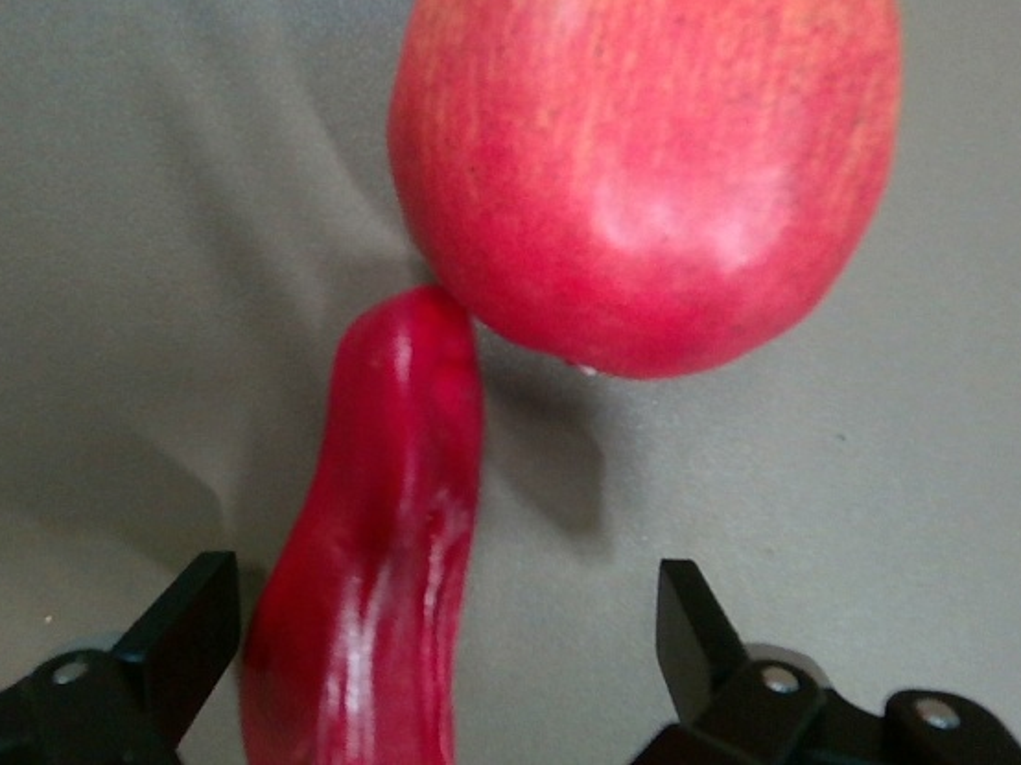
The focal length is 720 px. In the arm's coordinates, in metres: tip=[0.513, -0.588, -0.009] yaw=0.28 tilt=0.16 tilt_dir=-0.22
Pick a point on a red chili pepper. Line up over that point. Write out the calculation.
Red chili pepper: pixel (369, 581)
Where the gripper would land: (449, 600)
Gap right in the picture ≈ -0.016 m
Gap up in the picture ≈ 0.023 m
Picture right, in the arm's axes = (cos(yaw), sin(yaw)) = (cos(0.28), sin(0.28)) = (0.961, 0.276)
Picture up, in the arm's axes = (-sin(yaw), cos(yaw)) = (-0.276, 0.961)
Move = gap right × picture right + gap up × picture up = -0.016 × (0.961, 0.276) + 0.023 × (-0.276, 0.961) = (-0.022, 0.018) m
Target = tip + move = (0.513, -0.588) + (-0.022, 0.018) = (0.491, -0.570) m
Length of the move = √((-0.022)² + 0.018²) = 0.028 m
Lined up before moving (within 0.02 m)? 0.028 ≥ 0.02, so no
